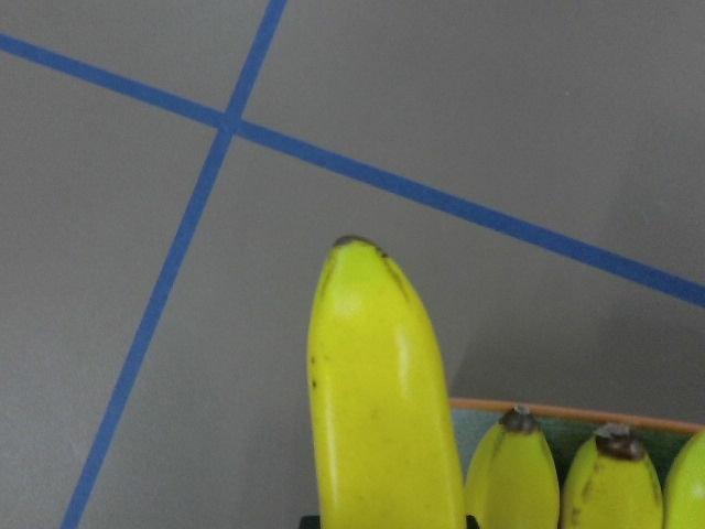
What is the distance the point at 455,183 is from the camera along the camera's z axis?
0.27 metres

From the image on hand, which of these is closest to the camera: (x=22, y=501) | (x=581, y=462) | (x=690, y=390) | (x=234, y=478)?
(x=581, y=462)

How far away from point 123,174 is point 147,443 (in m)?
0.16

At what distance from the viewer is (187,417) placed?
294 millimetres

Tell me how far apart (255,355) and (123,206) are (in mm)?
119

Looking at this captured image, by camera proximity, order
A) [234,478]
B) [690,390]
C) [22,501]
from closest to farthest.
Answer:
[690,390] → [234,478] → [22,501]

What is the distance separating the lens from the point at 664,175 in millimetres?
257

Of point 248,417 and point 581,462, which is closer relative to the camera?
point 581,462

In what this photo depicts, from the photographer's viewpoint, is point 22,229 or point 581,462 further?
point 22,229

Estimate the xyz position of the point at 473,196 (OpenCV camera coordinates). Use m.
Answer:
(0.064, -0.037, 0.272)

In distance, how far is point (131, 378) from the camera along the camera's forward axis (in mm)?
301

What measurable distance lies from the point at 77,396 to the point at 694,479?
12.36 inches

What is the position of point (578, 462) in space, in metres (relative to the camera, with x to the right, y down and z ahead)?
(0.090, 0.078, 0.203)

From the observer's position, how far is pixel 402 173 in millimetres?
279

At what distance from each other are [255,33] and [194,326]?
0.567 feet

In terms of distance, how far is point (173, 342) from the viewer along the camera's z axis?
0.30 metres

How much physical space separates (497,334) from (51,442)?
0.27 m

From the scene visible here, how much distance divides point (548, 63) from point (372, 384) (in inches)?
8.59

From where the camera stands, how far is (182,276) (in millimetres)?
297

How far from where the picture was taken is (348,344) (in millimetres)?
131

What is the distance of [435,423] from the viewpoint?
0.13m

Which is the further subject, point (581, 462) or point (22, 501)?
point (22, 501)

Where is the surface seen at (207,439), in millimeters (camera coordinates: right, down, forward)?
(-83, 99, 292)
